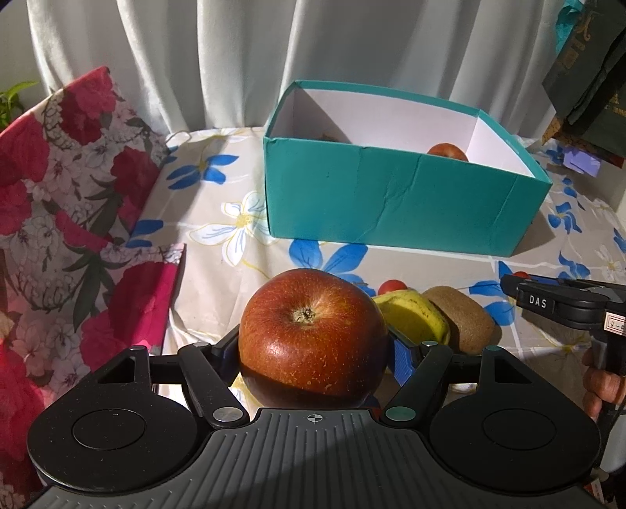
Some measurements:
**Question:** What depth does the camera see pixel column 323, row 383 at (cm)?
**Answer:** Approx. 10 cm.

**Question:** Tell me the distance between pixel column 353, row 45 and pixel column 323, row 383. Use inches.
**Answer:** Approx. 20 in.

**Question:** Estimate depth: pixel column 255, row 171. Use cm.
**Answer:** Approx. 37 cm.

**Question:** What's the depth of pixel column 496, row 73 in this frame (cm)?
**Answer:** Approx. 42 cm.

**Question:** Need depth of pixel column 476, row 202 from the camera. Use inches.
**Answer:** Approx. 10 in.

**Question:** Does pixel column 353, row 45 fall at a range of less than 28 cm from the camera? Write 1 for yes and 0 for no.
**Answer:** 0

